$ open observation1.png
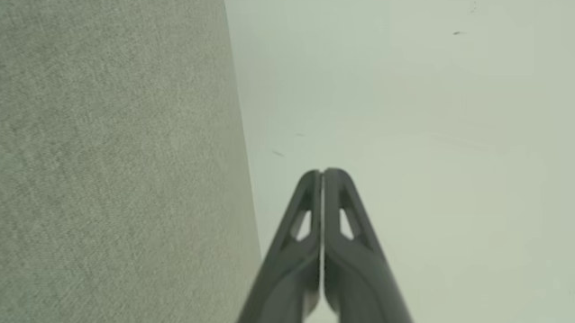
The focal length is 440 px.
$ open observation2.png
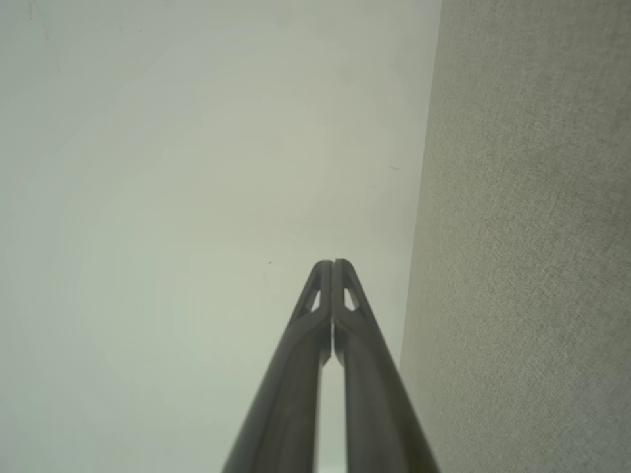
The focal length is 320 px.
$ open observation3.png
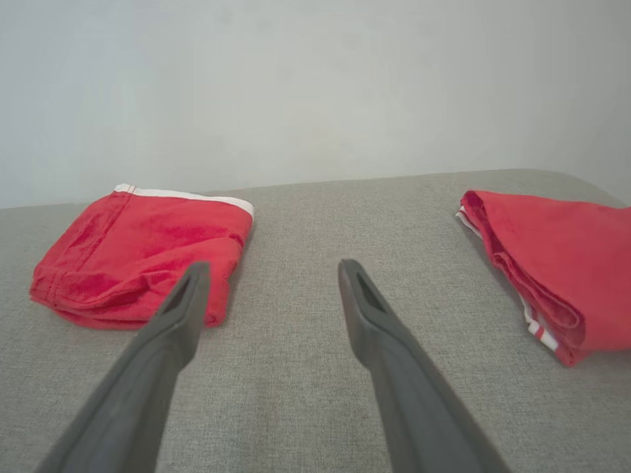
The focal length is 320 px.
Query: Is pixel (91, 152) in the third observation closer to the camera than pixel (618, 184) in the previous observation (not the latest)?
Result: no
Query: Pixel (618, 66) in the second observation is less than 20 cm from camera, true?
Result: yes
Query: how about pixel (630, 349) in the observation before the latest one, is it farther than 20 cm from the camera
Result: no
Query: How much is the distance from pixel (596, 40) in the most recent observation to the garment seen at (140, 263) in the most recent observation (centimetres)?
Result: ~68.5 cm
